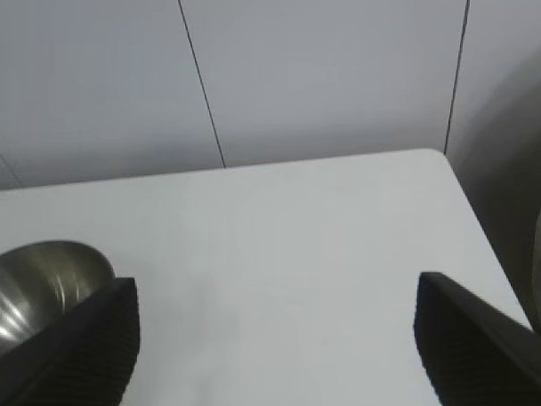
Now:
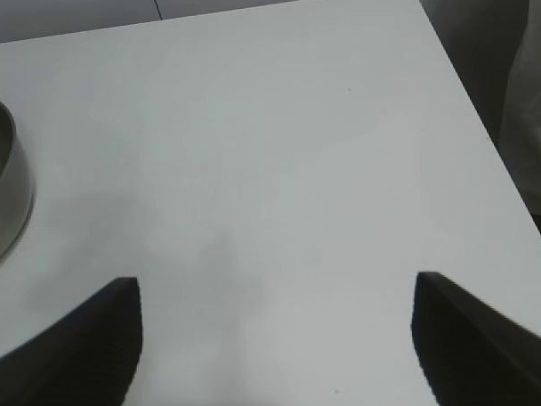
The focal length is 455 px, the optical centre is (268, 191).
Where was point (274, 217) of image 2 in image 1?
[322, 367]
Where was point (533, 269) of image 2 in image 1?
out of view
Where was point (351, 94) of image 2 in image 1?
[388, 248]
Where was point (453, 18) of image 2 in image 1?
[478, 169]
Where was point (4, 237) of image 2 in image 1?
hidden
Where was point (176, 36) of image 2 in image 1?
[237, 182]
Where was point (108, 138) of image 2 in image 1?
[178, 278]
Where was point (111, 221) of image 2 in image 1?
[180, 360]
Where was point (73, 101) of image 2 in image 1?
[150, 241]
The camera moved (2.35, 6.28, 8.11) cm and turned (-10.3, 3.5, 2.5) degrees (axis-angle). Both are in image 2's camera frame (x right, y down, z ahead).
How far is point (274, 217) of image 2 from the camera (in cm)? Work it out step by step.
In image 1: (322, 367)
Lens distortion: small
Without the rotation = (322, 367) rotated by (10.3, -3.5, -2.5) degrees = (297, 276)
Parallax in y = 276 - 217 = 59 px
Pixels from centre = 276 - 191 = 85 px
Depth = (focal length * move down - pixels from centre * move ahead) / parallax = (455 * 6.28 - 85 * 8.11) / 59 = (2857.4 - 689.35) / 59 = 2168.05 / 59 = 36.7 cm
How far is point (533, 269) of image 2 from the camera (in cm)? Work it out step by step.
In image 1: out of view, so can't triangulate
Depth by eye: about 33.0 cm
